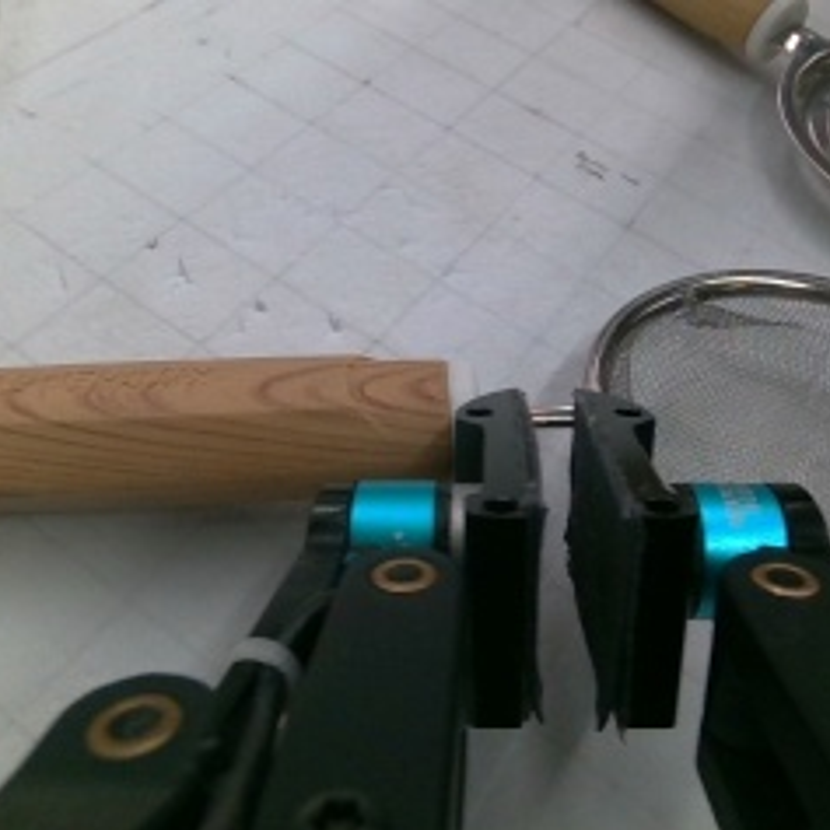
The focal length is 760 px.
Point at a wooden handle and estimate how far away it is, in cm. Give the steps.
Location: (246, 429)
Edge pixels: (88, 369), (92, 505)
Apparent span = √((92 − 88)² + (505 − 369)²) = 136 px
Real span ≈ 1.8 cm
Distance = focal length × real span / apparent span = 760 × 1.8 / 136 = 10.1 cm
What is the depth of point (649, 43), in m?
0.201
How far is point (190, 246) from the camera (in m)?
0.144
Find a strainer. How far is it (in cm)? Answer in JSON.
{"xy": [810, 386], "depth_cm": 14.1}
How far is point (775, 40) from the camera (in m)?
0.190
